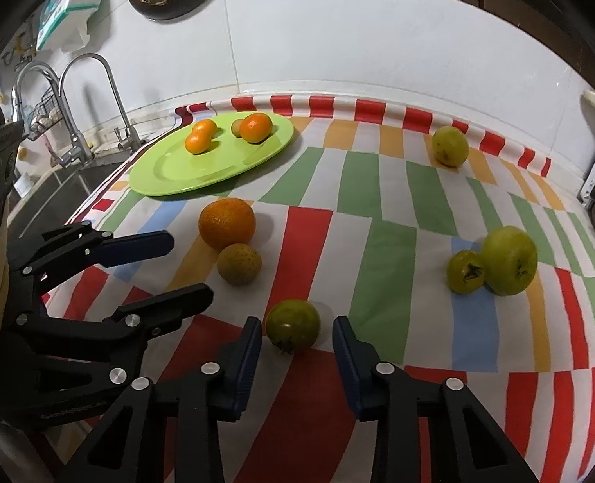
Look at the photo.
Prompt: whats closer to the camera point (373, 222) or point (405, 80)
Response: Point (373, 222) sits closer.

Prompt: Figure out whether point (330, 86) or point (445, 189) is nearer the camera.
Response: Point (445, 189) is closer.

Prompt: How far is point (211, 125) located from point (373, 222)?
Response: Somewhere around 26.5 centimeters.

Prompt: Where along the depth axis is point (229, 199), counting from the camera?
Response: Point (229, 199) sits about 16.1 centimeters away.

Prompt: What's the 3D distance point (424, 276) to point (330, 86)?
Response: Around 32.7 centimeters, point to point.

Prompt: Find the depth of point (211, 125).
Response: 30.1 centimeters from the camera.

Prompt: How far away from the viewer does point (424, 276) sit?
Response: Roughly 14.8 centimeters from the viewpoint.

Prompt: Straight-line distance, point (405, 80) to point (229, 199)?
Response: They're about 32.6 centimeters apart.

